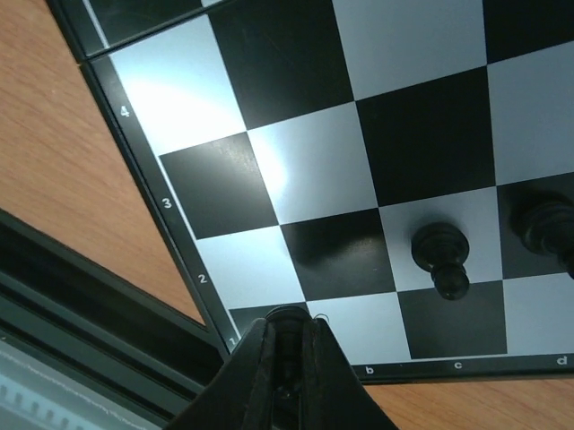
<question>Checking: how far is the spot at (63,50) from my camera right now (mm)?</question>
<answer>119 mm.</answer>
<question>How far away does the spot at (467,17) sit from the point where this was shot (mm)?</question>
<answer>79 mm.</answer>
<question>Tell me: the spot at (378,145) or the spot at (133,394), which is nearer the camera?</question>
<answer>The spot at (378,145).</answer>
